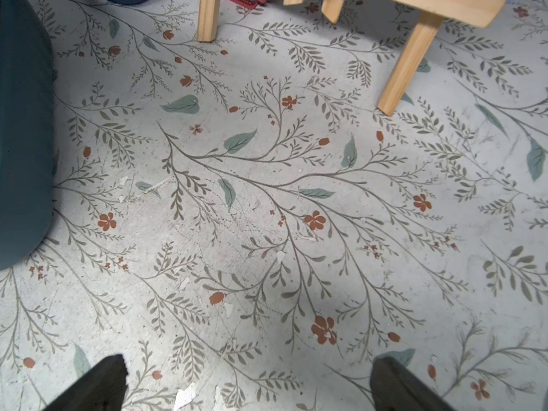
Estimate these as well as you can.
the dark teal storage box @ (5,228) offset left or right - left by 14 cm
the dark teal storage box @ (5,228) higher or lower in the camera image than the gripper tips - higher
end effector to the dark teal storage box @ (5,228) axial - 7 cm
